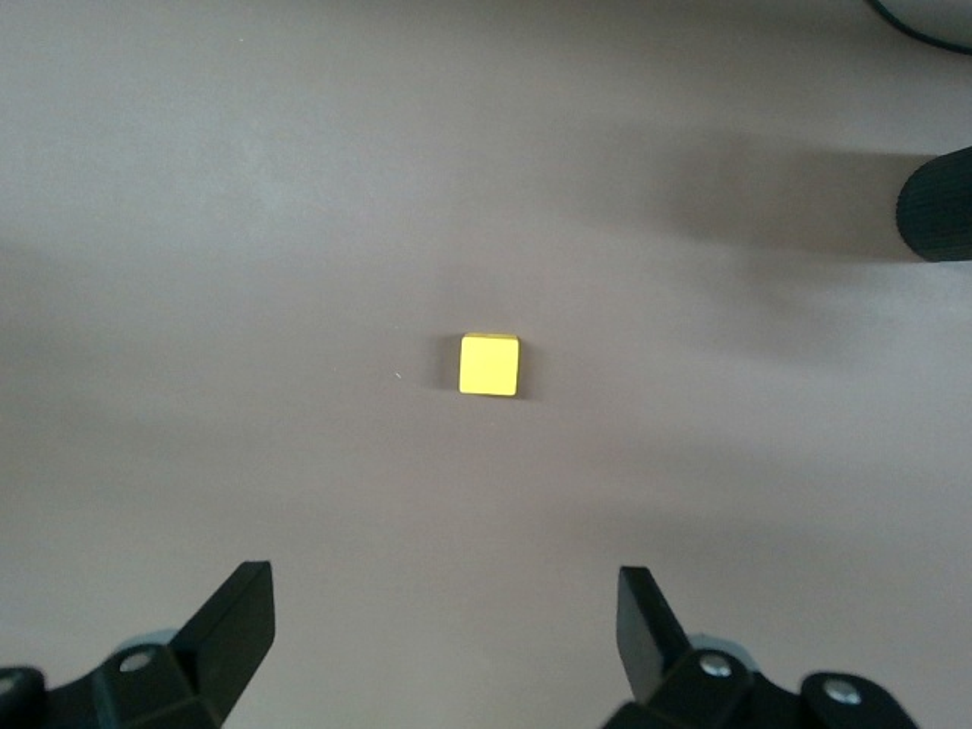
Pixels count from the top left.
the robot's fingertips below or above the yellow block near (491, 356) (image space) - below
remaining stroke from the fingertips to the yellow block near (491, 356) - 35.4 centimetres
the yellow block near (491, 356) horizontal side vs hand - right
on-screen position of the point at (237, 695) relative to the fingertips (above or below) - below
